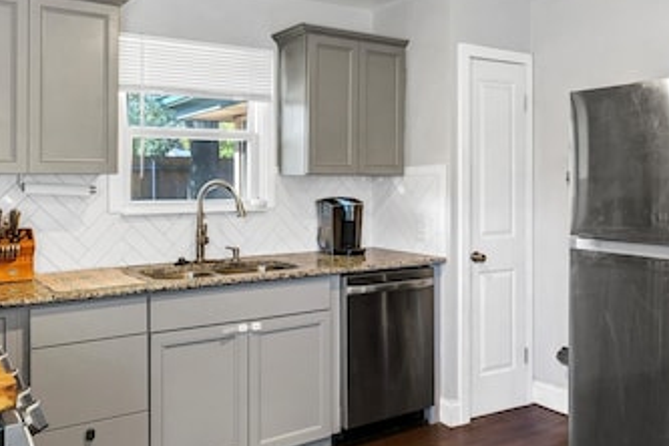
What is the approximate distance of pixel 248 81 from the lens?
366cm

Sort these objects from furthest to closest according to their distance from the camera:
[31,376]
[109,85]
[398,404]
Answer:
1. [398,404]
2. [109,85]
3. [31,376]

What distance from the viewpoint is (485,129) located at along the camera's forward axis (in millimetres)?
3778

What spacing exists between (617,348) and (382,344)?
48.4 inches

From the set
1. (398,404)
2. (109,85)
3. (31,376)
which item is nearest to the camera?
(31,376)

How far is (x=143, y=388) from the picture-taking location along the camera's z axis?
8.92 feet

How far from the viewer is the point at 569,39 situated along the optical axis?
377 centimetres

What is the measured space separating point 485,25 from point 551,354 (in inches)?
79.5

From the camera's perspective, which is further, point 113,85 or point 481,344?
point 481,344

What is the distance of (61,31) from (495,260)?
266 cm

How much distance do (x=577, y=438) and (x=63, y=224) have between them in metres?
2.51

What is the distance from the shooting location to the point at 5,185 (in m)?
2.91

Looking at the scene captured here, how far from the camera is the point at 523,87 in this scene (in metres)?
3.94

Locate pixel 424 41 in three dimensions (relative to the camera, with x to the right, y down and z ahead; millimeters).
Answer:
(538, -1094, 3786)

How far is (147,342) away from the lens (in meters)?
2.72

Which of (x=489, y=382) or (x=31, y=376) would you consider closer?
(x=31, y=376)

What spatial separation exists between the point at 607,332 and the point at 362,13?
8.33ft

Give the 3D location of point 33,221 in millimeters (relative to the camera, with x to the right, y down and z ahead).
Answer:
(-1438, -8, 2991)

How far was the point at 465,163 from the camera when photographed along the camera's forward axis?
145 inches

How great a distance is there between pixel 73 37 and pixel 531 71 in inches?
105

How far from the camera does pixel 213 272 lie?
125 inches

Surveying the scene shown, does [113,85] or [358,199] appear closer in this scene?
[113,85]

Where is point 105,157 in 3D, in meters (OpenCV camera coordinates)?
(-1.07, -0.31, 2.91)
